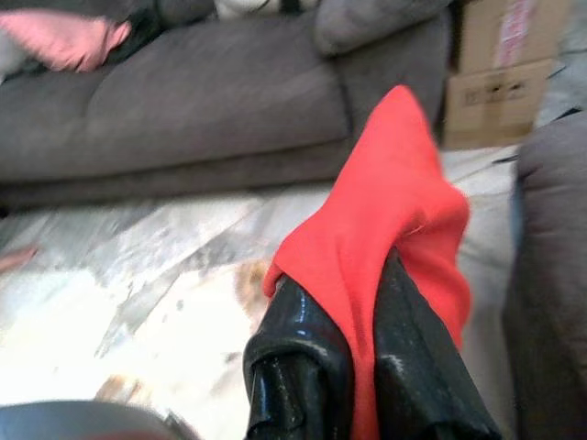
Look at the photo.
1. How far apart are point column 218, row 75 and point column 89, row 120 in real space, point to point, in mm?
400
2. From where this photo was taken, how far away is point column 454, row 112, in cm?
98.5
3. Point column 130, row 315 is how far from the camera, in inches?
38.5
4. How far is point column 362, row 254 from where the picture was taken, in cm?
6.9
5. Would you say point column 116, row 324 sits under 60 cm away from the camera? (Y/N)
N
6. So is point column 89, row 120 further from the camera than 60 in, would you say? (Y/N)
N
